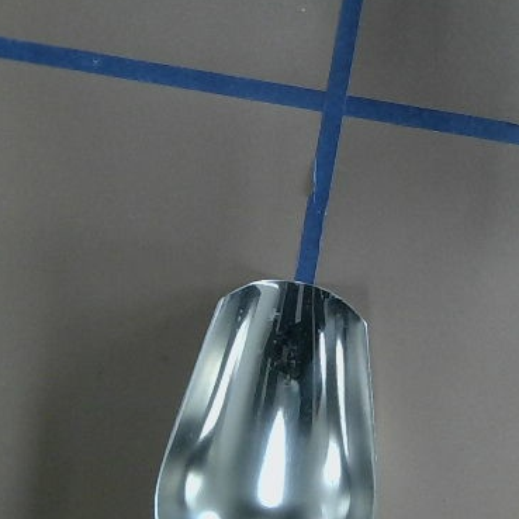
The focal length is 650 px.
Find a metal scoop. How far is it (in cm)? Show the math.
Pixel: (267, 471)
Edge pixels: (165, 457), (374, 457)
Apparent size = 374 − 165 = 209 px
Actual size ≈ 9.6 cm
Depth = focal length × actual size / apparent size = 650 × 9.6 / 209 = 29.9 cm
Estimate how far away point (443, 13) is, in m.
0.32
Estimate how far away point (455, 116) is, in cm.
31.6
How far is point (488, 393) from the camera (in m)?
0.32
